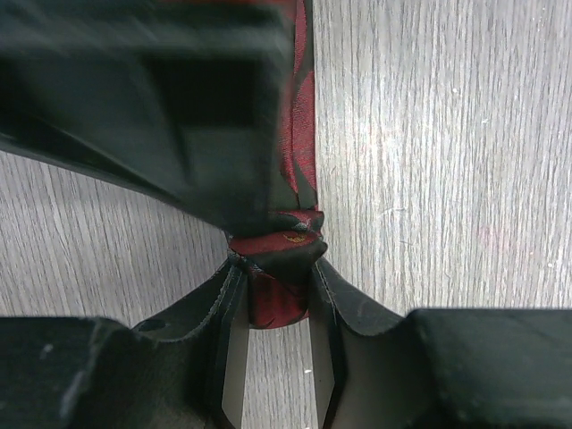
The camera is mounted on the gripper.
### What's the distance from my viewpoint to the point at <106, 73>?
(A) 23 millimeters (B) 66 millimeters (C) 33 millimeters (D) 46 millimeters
B

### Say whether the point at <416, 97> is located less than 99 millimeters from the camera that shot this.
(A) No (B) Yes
A

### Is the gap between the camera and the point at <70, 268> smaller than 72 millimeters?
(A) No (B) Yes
A

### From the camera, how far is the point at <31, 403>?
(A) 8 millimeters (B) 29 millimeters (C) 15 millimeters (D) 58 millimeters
B

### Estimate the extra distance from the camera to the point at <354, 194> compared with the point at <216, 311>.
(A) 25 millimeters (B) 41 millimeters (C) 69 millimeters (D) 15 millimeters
C

